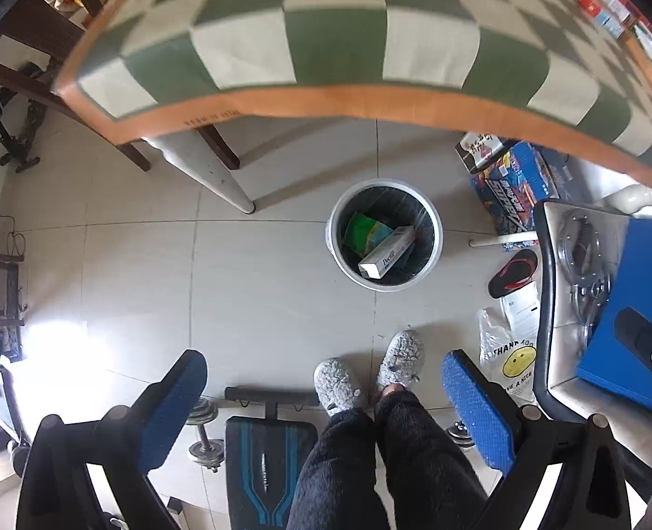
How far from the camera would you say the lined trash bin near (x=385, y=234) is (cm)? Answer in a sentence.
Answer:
The lined trash bin near (x=385, y=234) sits 69.5 cm from the camera.
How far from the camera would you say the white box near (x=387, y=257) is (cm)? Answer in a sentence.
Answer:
The white box near (x=387, y=257) sits 59.9 cm from the camera.
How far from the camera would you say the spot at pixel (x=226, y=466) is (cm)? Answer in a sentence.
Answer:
The spot at pixel (x=226, y=466) sits 66.0 cm from the camera.
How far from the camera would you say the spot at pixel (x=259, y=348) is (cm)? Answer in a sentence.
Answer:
The spot at pixel (x=259, y=348) sits 84.6 cm from the camera.
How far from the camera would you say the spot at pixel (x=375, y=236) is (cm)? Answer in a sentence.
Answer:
The spot at pixel (x=375, y=236) sits 69.0 cm from the camera.
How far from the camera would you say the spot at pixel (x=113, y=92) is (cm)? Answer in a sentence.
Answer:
The spot at pixel (x=113, y=92) sits 18.5 cm from the camera.
